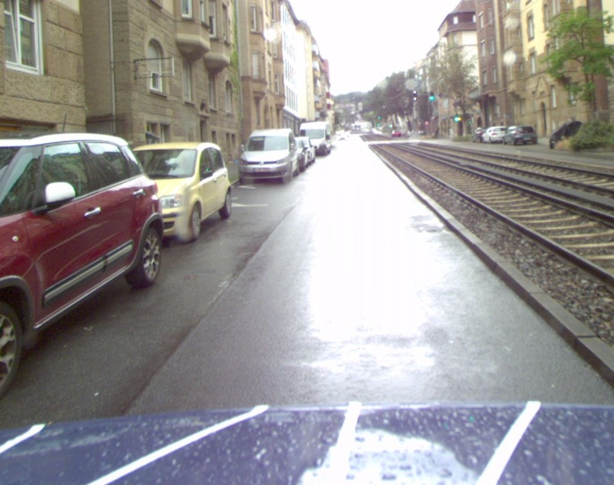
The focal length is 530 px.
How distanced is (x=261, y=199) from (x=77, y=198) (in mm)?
9594

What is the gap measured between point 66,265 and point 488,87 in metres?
58.5

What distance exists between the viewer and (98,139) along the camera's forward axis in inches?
654

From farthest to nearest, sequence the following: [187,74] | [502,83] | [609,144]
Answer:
[502,83], [609,144], [187,74]

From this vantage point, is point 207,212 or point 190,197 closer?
point 190,197

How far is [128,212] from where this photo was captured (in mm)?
5453

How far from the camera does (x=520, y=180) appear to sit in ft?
47.4

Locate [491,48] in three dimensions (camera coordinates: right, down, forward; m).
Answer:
(20.45, -21.27, 53.87)

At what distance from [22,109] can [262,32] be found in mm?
27372

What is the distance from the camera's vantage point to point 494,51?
2129 inches

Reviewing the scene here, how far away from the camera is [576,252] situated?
7.21 m

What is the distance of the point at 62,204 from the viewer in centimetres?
439

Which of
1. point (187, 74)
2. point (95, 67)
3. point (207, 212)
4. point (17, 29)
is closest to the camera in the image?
point (207, 212)

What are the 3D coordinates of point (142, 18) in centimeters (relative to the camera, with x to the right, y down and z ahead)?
(-536, -736, 1684)

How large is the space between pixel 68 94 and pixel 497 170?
14426 mm

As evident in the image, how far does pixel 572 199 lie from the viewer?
10550 mm

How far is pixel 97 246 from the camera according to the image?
4819mm

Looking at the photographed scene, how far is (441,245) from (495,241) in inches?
30.5

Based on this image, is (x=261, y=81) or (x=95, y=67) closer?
(x=95, y=67)

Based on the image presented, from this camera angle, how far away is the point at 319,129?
37.4 meters

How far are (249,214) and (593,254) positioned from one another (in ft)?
23.1

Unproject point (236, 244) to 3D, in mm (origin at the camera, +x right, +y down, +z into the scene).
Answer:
(-1078, -32, 8737)

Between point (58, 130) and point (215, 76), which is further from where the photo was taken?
point (215, 76)
